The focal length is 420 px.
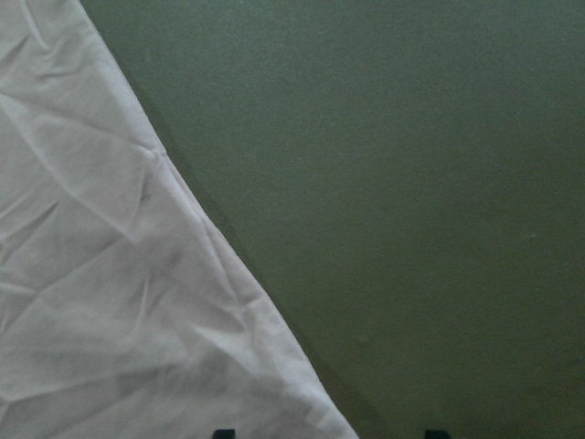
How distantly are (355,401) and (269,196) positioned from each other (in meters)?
0.082

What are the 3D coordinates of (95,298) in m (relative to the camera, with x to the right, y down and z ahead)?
(-0.076, 0.031, 0.163)

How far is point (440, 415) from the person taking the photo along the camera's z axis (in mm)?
149

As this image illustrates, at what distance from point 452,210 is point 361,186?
0.035 meters

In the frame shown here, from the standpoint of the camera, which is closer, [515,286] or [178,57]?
[515,286]

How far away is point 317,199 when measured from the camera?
16.4 centimetres

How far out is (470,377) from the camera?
5.94 inches

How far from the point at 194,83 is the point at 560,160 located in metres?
0.148

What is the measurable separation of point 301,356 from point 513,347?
76 mm

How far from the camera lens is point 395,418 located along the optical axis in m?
0.150

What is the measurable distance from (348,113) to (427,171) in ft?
0.126

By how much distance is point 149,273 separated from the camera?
0.162 metres

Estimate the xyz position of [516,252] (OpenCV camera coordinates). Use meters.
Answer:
(0.083, 0.013, 0.157)

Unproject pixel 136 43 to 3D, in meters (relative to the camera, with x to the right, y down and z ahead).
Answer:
(-0.066, -0.074, 0.178)

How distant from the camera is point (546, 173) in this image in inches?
6.33

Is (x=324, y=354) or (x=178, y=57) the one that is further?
(x=178, y=57)

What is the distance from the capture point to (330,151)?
0.167 metres

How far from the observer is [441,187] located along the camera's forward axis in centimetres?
16.2

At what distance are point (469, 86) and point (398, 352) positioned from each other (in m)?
0.107

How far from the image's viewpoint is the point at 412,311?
0.510ft
